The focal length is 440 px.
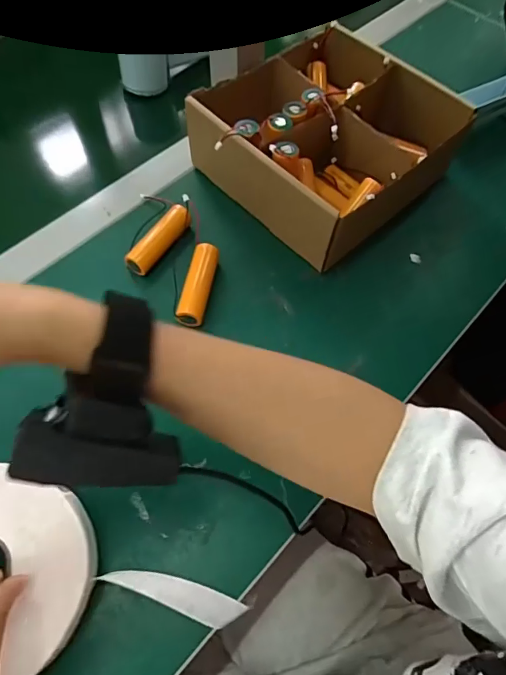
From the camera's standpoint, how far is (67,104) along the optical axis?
68.6cm

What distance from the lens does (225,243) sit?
1.343ft

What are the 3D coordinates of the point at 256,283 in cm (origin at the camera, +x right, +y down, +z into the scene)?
(0.3, -4.7, 38.8)

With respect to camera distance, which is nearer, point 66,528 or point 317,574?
point 66,528

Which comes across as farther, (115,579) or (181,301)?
(181,301)

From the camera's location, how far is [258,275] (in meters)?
0.39

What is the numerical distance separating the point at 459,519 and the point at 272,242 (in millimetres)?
281

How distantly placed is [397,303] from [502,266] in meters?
0.11

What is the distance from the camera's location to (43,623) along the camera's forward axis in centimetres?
25.2

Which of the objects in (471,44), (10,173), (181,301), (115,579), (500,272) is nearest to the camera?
(115,579)

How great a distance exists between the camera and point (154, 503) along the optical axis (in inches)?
12.01

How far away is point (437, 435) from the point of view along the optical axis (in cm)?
22.2

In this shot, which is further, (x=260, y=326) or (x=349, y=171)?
(x=349, y=171)

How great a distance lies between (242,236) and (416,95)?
0.22 m

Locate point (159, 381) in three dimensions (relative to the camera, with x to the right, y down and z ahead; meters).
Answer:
(-0.044, 0.020, 0.207)

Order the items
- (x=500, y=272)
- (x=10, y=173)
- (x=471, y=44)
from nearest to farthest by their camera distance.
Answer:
(x=500, y=272) → (x=471, y=44) → (x=10, y=173)

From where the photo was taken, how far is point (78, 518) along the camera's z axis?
0.27 m

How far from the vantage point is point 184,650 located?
26.9 cm

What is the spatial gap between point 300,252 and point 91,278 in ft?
0.61

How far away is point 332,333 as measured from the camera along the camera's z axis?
0.37 m

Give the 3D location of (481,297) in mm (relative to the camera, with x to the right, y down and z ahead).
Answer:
(201, -36, 392)

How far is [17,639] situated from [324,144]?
42.9 cm

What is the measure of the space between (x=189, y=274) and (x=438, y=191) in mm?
274
